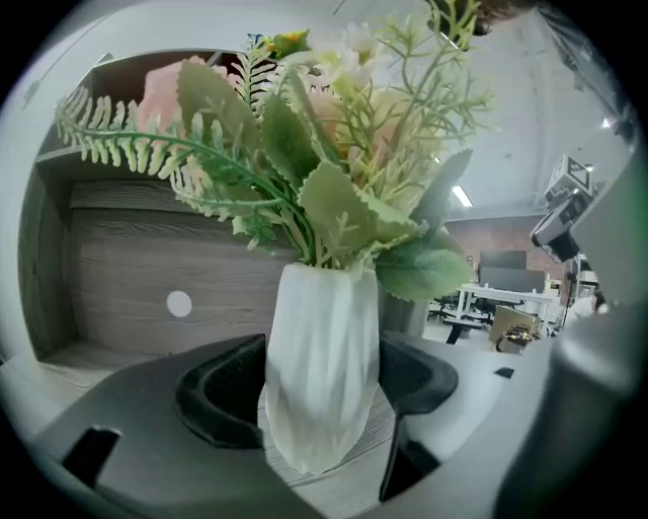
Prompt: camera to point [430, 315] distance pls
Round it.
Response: 95 in

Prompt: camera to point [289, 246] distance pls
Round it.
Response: 12 in

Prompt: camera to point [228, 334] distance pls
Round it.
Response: 10 in

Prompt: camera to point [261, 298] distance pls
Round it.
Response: 11 in

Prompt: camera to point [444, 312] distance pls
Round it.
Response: 89 in

